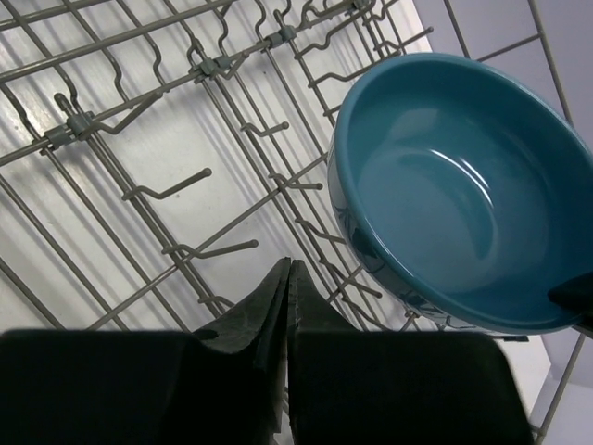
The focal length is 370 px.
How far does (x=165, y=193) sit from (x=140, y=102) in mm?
65

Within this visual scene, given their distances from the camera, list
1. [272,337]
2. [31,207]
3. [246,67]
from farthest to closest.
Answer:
[246,67], [31,207], [272,337]

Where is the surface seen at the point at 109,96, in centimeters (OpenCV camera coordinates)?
(-13.9, -8.8, 25.8)

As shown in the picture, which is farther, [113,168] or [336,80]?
[336,80]

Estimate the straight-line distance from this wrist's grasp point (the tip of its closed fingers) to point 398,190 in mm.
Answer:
64

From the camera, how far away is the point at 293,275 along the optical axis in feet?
0.388

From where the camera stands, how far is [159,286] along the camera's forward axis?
256 mm

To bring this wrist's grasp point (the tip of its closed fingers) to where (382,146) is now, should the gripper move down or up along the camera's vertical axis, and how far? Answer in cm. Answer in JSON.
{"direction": "up", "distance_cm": 5.3}

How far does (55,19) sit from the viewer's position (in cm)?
24.4

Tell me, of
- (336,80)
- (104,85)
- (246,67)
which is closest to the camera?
(104,85)

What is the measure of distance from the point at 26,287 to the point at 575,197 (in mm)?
288

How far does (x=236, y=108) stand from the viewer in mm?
295

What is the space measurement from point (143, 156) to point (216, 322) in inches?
8.71

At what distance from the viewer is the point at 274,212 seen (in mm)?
316

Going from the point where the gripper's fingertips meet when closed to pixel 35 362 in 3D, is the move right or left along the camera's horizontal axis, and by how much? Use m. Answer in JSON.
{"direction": "left", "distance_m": 0.018}

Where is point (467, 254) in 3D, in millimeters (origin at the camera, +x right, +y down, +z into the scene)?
(75, 16, 165)

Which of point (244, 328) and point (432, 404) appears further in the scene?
point (244, 328)

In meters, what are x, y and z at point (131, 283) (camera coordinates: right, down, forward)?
(-0.120, 0.044, 0.251)

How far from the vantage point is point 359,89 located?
14.6 centimetres

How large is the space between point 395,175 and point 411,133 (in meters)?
0.023

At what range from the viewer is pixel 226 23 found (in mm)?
280

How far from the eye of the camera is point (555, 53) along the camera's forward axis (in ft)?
1.325

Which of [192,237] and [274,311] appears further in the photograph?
[192,237]

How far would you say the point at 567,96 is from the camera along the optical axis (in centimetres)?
42.0

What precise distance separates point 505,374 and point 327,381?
16 millimetres

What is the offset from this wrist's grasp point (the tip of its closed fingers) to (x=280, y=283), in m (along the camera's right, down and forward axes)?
(-0.002, 0.000, -0.039)

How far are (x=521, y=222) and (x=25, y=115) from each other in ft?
0.945
